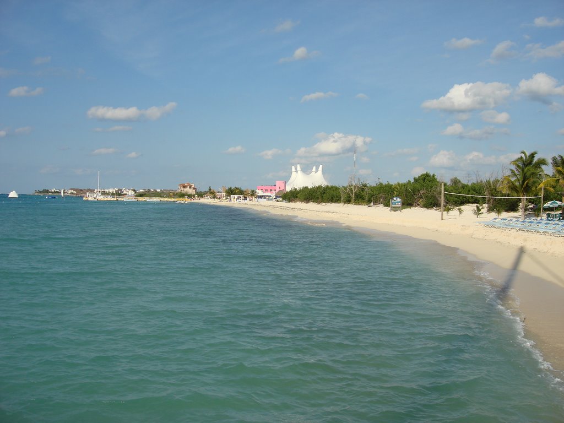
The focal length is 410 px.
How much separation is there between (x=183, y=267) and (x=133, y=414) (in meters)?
11.0

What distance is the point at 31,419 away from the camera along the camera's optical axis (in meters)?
4.90

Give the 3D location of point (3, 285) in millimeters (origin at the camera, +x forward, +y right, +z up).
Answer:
(12523, -8499, -2261)

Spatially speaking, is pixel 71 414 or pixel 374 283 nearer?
pixel 71 414

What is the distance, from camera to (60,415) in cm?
500

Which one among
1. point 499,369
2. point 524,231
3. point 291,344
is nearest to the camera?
point 499,369

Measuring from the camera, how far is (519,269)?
13484 millimetres

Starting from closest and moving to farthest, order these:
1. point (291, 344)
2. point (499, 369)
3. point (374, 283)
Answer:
point (499, 369) → point (291, 344) → point (374, 283)

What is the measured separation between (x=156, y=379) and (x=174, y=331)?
2.12 metres

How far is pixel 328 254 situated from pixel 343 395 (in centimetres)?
1402

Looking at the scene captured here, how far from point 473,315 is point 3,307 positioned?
10.9m

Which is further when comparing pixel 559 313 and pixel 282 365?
pixel 559 313

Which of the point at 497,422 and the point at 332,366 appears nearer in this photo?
the point at 497,422

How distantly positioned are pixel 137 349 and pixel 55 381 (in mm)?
1400

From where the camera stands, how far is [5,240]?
84.7 feet

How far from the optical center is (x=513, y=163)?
2786cm

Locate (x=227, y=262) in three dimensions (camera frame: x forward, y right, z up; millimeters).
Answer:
(16859, -2252, -2116)

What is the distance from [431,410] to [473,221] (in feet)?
92.2

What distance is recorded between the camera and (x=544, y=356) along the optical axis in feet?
20.9

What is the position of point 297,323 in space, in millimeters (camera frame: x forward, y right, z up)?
(8422, 322, -2301)

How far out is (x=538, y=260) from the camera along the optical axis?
14656 millimetres

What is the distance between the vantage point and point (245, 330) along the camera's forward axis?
796 centimetres

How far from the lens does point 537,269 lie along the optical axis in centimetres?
1323
